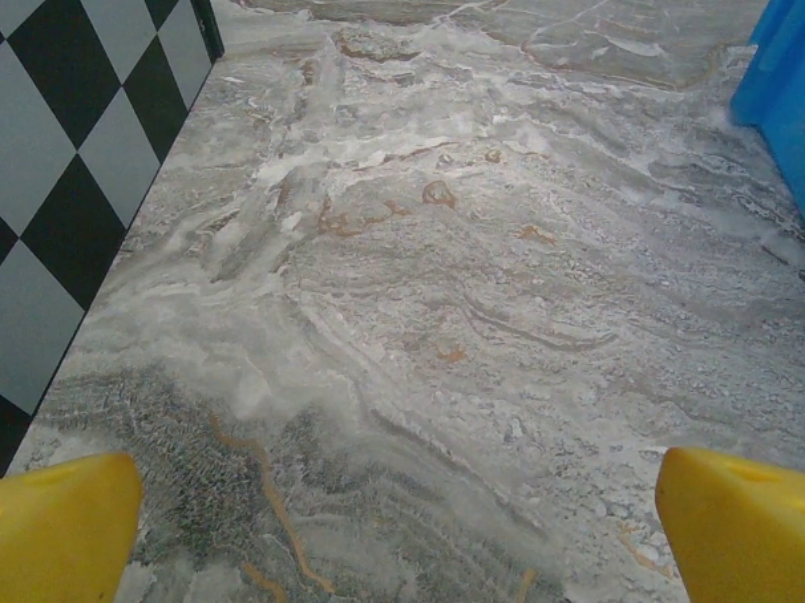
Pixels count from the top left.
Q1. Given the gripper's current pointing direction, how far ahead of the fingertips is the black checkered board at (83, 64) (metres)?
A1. 0.125

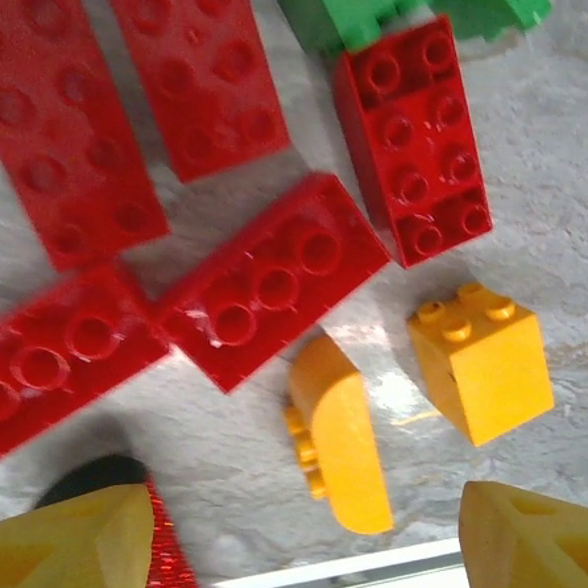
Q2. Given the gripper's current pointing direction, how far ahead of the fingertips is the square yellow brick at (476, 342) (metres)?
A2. 0.072

